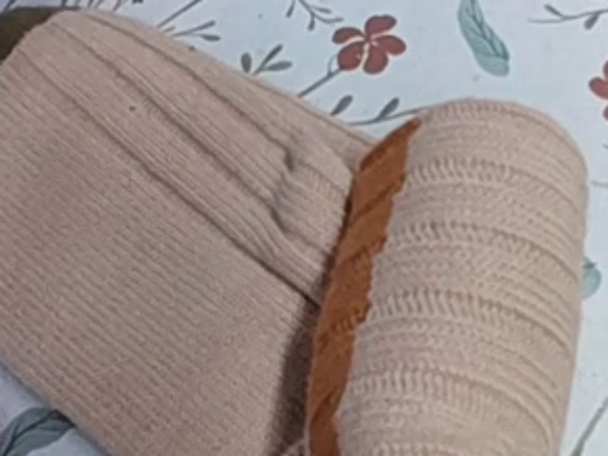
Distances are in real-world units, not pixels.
> Between the spot at pixel (373, 411) and the spot at pixel (13, 369), what's the distance?
My estimate is 0.085 metres.
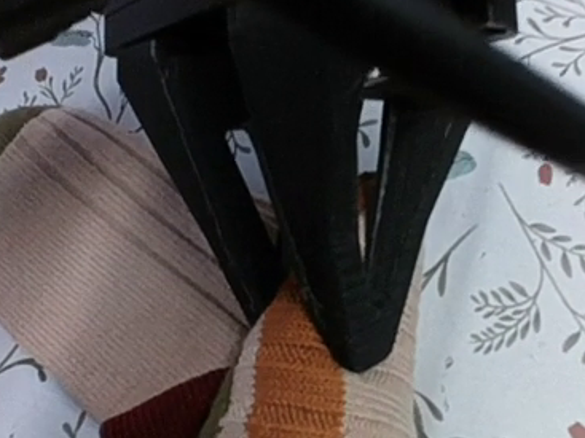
> Between the spot at pixel (144, 254) and the spot at pixel (268, 96), what's the distance?
My estimate is 0.089 metres.
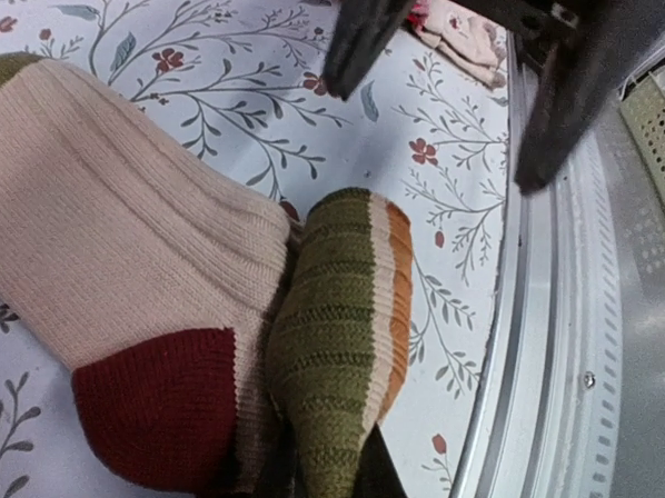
> Between the spot at pixel (150, 95) and the spot at pixel (168, 18), what's the distance?
My estimate is 0.058 metres.
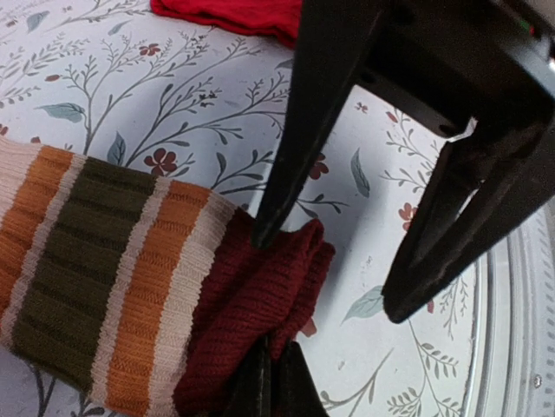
> Between the spot at pixel (501, 39) and the spot at pixel (231, 296), what's the distance?
My estimate is 0.110 metres.
